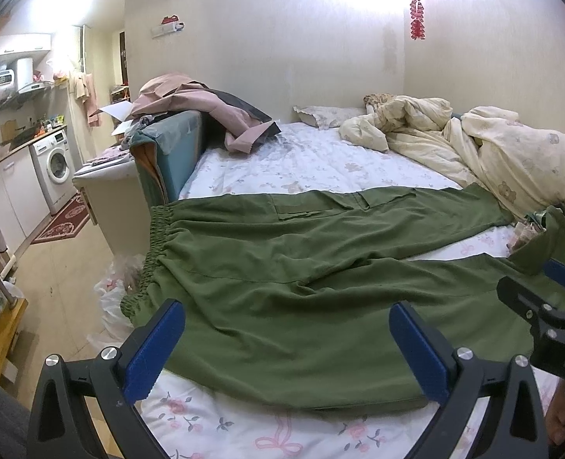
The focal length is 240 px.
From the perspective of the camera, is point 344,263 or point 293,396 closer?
point 293,396

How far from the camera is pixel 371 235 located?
0.466m

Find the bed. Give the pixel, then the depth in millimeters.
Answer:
[293, 166], 805 millimeters

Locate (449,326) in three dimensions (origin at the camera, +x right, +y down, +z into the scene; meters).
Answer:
(0.251, 0.145, 0.275)

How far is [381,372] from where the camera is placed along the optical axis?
0.235 metres

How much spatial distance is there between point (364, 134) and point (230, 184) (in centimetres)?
70.6

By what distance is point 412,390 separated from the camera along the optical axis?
198mm

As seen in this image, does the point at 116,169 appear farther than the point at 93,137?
No

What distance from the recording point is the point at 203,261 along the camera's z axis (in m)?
0.373

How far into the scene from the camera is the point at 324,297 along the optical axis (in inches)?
12.61

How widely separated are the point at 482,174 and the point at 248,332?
2.814ft

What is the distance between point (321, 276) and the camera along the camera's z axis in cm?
35.5

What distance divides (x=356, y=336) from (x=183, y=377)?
0.731 ft

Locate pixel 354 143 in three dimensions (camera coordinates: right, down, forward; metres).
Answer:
(0.340, -0.410, 1.063)

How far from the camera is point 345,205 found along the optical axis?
0.568 meters

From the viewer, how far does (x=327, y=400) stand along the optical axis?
0.667ft

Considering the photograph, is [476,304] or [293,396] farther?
[476,304]

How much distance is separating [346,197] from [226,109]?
65.9 cm
